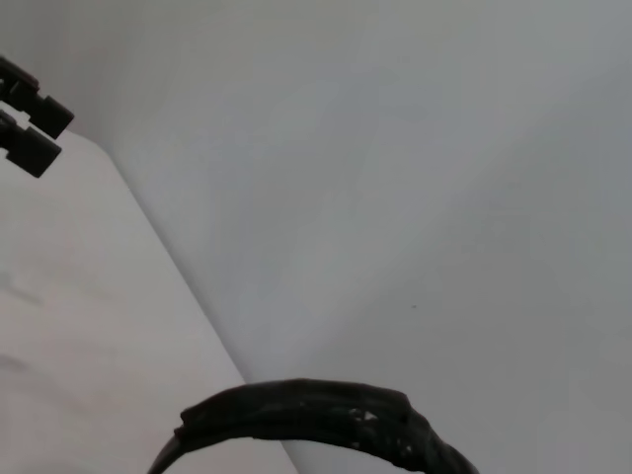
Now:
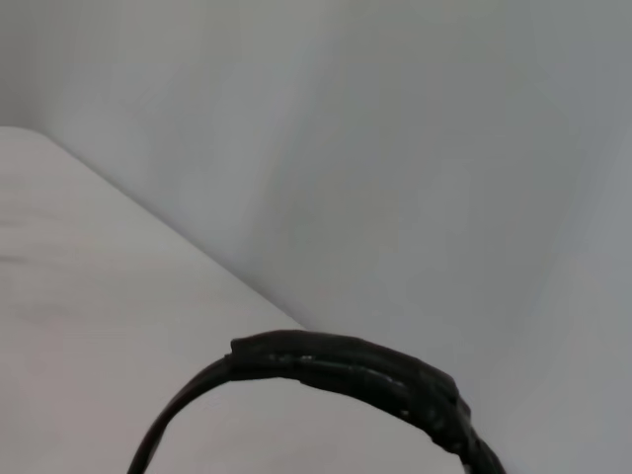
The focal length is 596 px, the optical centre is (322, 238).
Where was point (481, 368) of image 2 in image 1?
out of view
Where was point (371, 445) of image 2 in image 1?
out of view
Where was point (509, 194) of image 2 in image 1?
out of view
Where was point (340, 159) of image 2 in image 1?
[437, 349]
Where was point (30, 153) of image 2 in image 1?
[88, 175]
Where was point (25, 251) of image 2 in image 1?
[47, 336]
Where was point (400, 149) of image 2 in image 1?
[518, 378]
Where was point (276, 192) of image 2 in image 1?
[346, 344]
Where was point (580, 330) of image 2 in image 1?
out of view
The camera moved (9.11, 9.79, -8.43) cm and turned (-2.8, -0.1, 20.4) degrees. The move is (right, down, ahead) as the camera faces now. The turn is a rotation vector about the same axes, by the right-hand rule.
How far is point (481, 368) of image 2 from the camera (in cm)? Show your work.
Same point in image 1: out of view, so can't triangulate
Depth by eye: about 46.5 cm
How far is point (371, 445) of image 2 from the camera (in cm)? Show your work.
Same point in image 1: out of view, so can't triangulate
Depth by eye: about 41.4 cm
